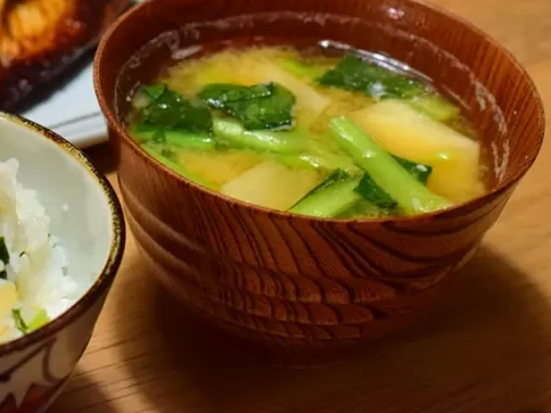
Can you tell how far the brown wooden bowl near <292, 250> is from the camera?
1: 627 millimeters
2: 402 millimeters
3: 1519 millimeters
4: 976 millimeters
2
